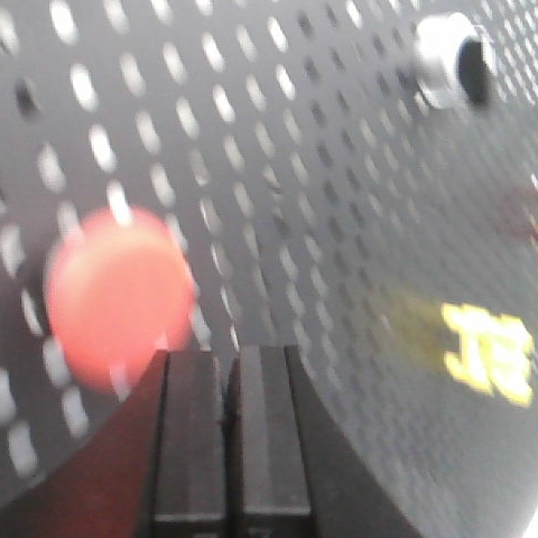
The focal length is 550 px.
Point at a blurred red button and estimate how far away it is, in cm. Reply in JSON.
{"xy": [117, 296], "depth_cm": 14.0}
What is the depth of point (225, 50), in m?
0.178
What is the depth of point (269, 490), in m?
0.071
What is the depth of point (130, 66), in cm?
15.5
